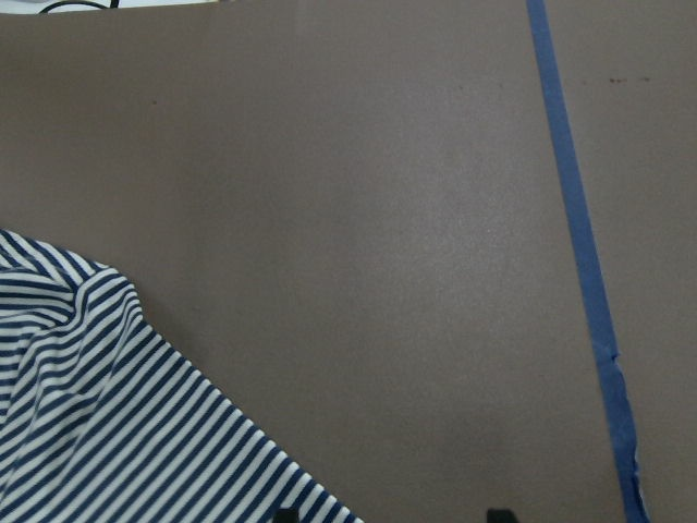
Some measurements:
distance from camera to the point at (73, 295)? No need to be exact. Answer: About 9 in.
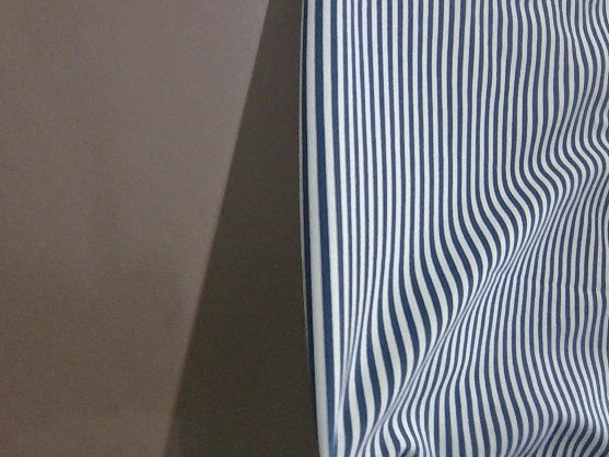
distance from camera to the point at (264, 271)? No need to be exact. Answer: About 8 in.
